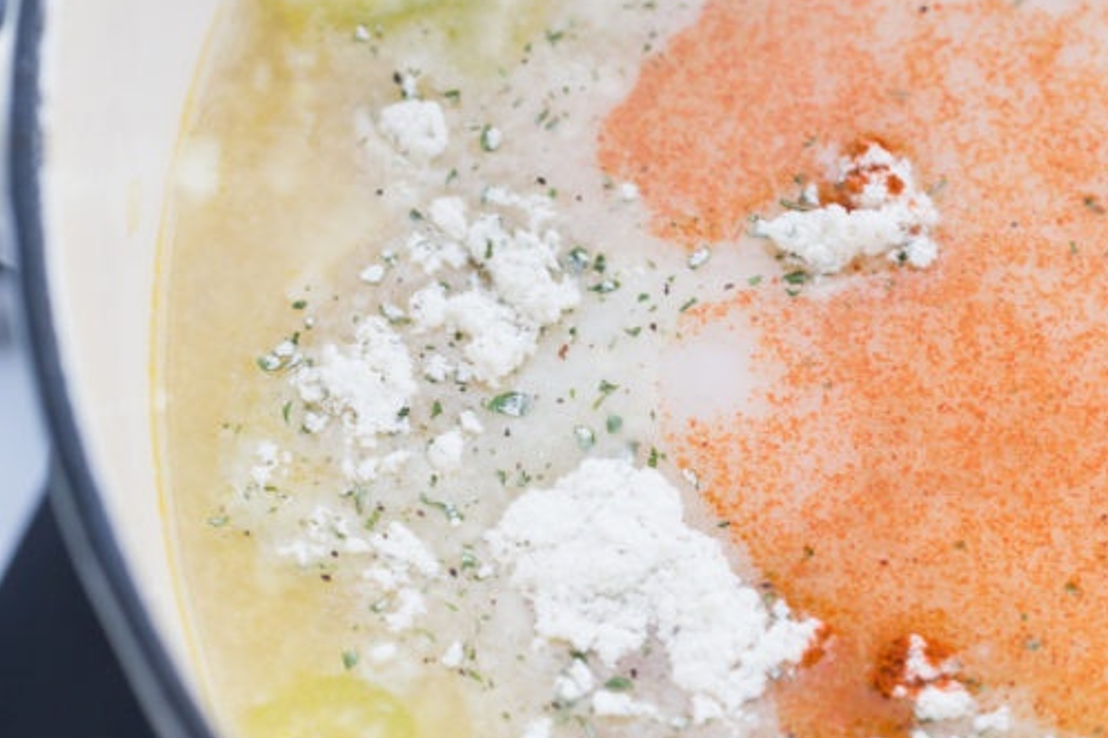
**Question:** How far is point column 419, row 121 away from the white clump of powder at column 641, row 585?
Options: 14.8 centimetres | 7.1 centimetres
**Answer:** 7.1 centimetres

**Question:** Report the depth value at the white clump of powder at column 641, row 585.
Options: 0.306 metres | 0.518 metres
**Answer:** 0.518 metres

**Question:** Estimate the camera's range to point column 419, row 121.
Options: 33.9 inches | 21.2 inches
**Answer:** 21.2 inches

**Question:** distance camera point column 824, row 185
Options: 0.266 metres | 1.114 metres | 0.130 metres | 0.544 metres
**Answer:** 0.544 metres

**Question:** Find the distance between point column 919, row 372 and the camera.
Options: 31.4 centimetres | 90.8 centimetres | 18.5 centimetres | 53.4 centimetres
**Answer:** 53.4 centimetres

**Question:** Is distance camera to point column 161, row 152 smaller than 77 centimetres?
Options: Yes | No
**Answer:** Yes

